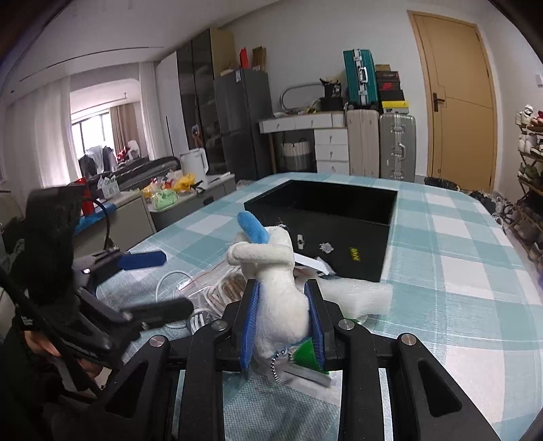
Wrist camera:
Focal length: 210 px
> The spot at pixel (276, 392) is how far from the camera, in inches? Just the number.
4.7
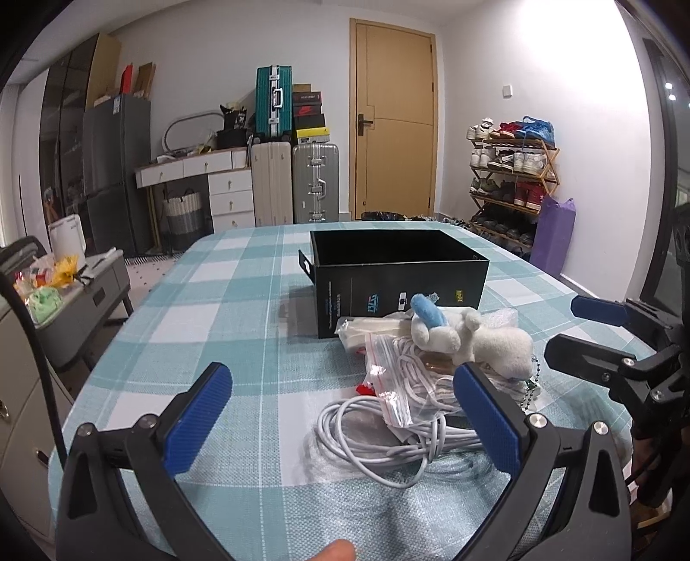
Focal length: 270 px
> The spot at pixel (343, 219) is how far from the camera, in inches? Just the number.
97.8
